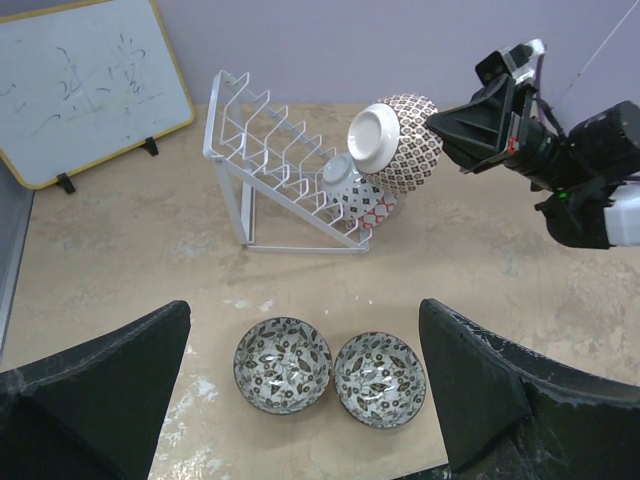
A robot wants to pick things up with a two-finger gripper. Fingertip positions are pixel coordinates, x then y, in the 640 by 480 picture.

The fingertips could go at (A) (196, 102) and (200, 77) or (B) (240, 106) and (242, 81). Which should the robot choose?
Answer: B

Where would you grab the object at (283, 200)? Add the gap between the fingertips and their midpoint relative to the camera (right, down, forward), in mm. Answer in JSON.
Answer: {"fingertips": [[190, 129], [236, 132]], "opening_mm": 55, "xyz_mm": [-139, -140, 484]}

